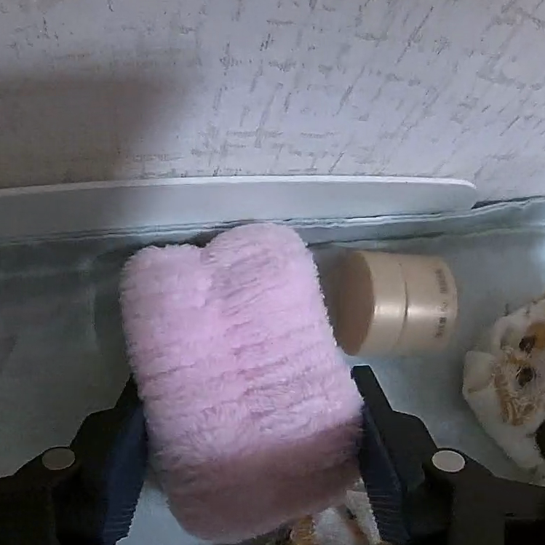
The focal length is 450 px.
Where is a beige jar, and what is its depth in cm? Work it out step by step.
Location: (395, 304)
Edges: (385, 252), (397, 356)
Apparent span = √((397 - 385)² + (356 - 252)²) = 105 px
Real span ≈ 3.3 cm
Distance from the camera = focal length × real span / apparent span = 450 × 3.3 / 105 = 14.1 cm
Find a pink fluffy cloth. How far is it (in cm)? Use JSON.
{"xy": [236, 377], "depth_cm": 9.9}
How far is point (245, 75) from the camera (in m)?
0.09
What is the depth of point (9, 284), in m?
0.13
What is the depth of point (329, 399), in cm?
9.8
